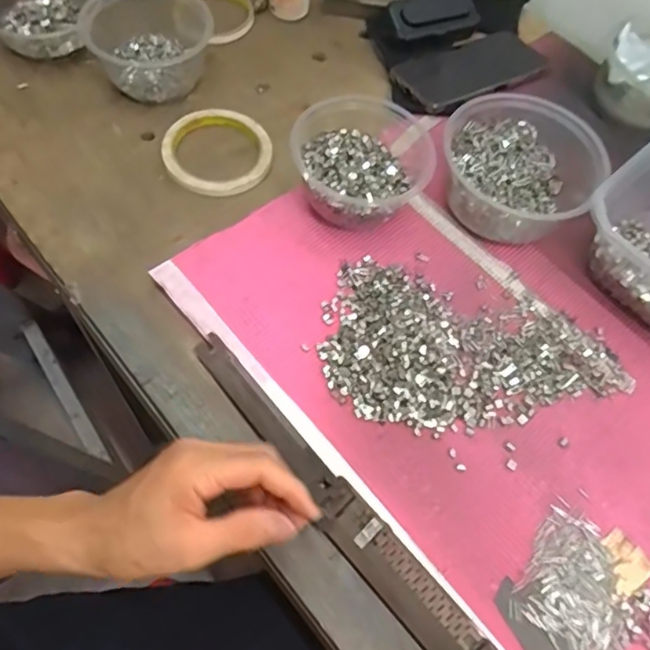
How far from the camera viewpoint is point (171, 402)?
422mm

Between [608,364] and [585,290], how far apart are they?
2.79 inches

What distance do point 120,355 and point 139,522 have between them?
0.513ft

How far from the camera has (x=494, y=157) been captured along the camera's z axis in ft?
1.614

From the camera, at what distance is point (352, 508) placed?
1.247 ft

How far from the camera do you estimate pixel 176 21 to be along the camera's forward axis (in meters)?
0.596

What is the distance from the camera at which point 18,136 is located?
518 millimetres

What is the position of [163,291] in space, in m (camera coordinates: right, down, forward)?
(-0.127, -0.026, 0.452)

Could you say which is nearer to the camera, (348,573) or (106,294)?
(348,573)

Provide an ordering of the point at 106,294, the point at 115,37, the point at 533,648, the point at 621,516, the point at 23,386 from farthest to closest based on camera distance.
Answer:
the point at 23,386, the point at 115,37, the point at 106,294, the point at 621,516, the point at 533,648

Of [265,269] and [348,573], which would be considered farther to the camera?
[265,269]

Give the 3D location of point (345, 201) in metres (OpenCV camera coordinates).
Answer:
(0.016, -0.097, 0.451)

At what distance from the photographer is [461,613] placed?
0.355 m

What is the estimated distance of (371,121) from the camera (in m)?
0.542

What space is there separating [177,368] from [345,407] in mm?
129

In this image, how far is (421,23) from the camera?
609mm

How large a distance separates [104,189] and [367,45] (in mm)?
333

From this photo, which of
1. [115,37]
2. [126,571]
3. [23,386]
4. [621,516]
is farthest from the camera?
[23,386]

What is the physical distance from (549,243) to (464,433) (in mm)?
195

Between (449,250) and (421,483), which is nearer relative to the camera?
(421,483)

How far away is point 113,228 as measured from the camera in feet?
1.578

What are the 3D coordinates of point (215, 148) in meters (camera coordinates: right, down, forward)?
(-0.101, -0.162, 0.530)

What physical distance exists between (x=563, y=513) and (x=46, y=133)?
53.2cm
